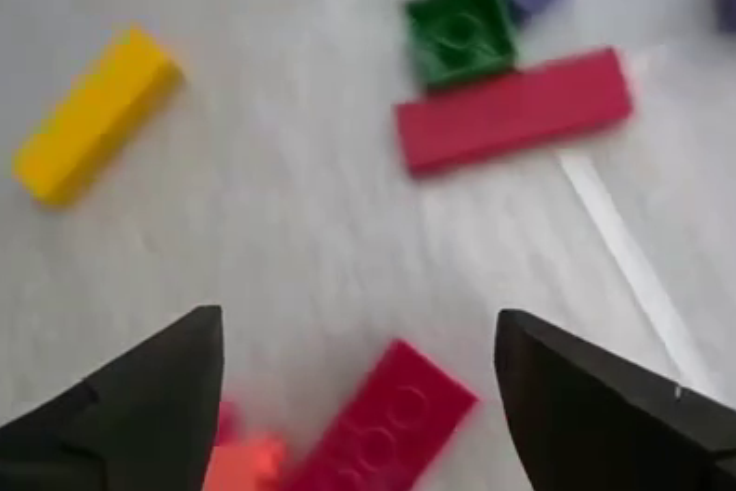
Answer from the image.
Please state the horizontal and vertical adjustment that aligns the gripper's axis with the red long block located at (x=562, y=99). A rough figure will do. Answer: 0.07 m to the right / 0.03 m up
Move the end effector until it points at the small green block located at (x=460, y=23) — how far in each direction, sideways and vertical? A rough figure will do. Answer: 0.04 m to the right / 0.05 m up
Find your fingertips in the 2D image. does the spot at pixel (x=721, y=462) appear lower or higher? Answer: lower
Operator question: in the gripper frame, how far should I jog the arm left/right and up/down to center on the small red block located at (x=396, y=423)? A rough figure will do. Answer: 0.02 m to the right / 0.06 m down
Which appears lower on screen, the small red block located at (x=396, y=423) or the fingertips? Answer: the small red block located at (x=396, y=423)
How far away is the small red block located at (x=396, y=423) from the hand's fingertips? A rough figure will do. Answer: 0.09 m
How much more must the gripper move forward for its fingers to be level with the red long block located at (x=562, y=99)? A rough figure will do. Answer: 0.10 m
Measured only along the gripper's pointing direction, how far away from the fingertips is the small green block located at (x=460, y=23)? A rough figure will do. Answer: 0.12 m
